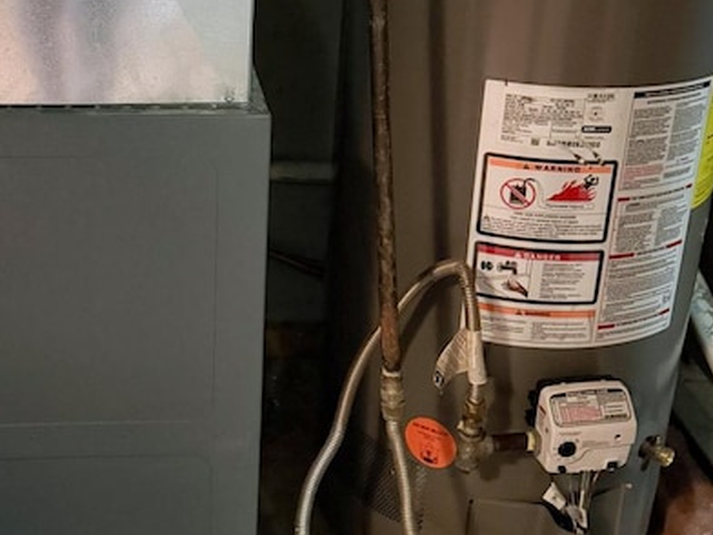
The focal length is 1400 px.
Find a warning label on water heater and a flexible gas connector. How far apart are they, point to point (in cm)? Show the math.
Warning label on water heater: pixel (588, 204), depth ~ 150.9 cm
Flexible gas connector: pixel (393, 444), depth ~ 153.2 cm
Offset in the image plane ~ 33.6 cm
Depth offset = 153.2 - 150.9 = 2.3 cm
Total distance = sqrt(offset in the image plane**2 + depth offset**2) = sqrt(33.6**2 + 2.3**2) = 33.7 cm
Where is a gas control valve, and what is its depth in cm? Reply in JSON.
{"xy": [584, 426], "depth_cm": 153.4}
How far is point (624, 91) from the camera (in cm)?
147.7
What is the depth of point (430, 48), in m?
1.519
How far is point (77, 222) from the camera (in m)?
1.391
